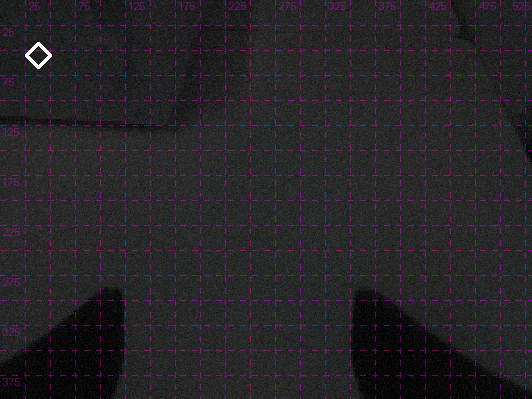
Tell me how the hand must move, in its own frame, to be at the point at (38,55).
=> The fingertips will meet the point at (38,55) after a gripper-frame move of 196 millimeters to the left, 44 millimeters up and 396 millimeters forward.
